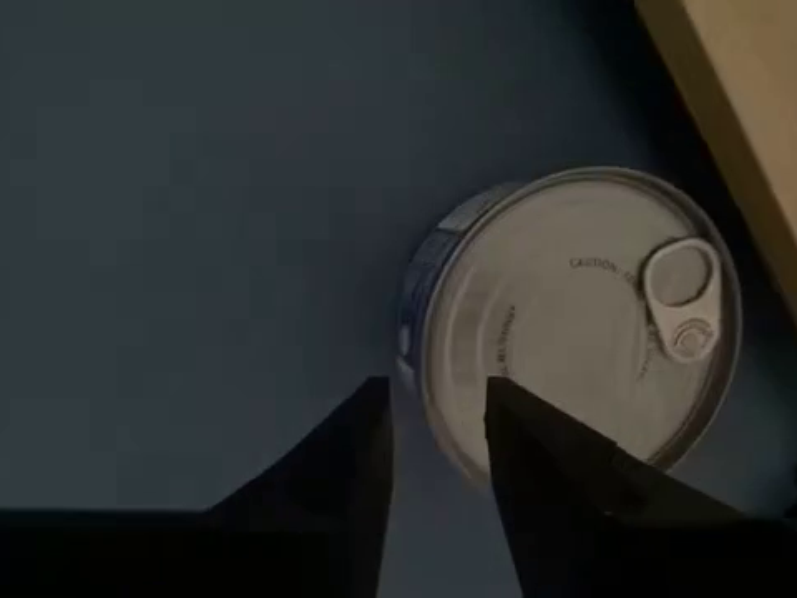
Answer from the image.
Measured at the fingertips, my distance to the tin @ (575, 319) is four centimetres.
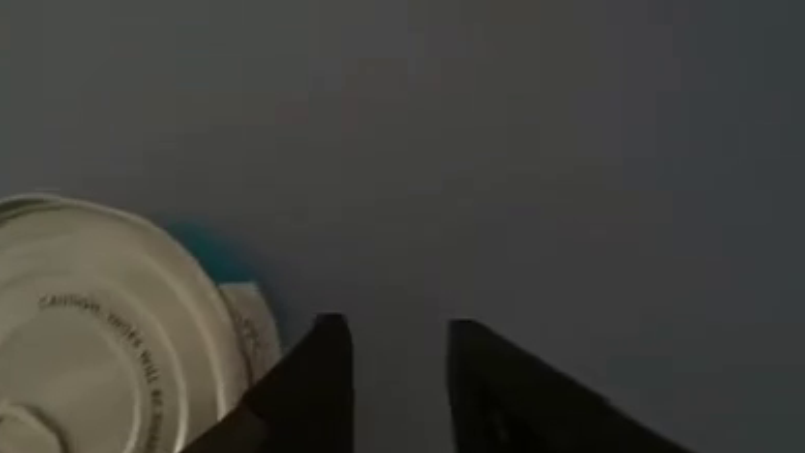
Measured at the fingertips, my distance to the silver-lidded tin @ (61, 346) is six centimetres.
